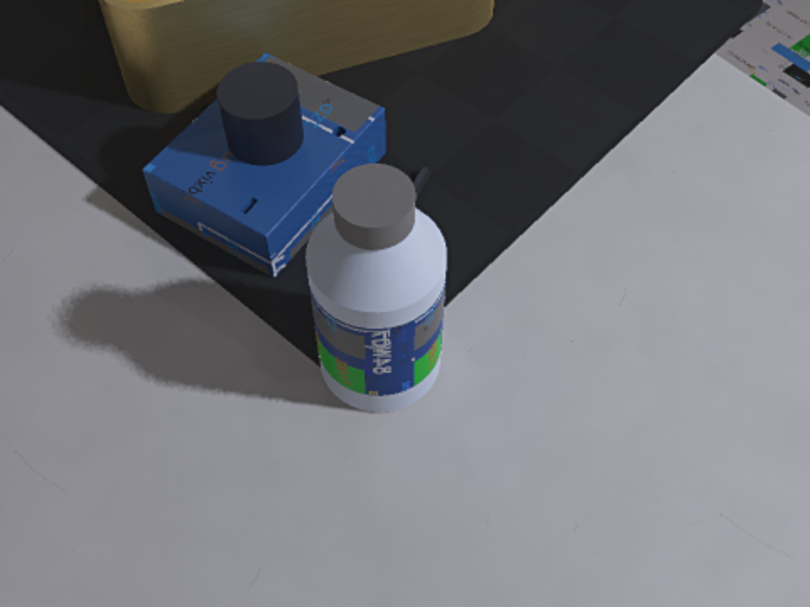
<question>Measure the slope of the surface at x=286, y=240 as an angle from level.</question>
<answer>90°</answer>
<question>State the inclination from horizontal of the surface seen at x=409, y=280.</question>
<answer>58°</answer>
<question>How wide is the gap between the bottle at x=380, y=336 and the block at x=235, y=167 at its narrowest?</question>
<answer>0.041 m</answer>
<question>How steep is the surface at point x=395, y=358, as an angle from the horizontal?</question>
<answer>90°</answer>
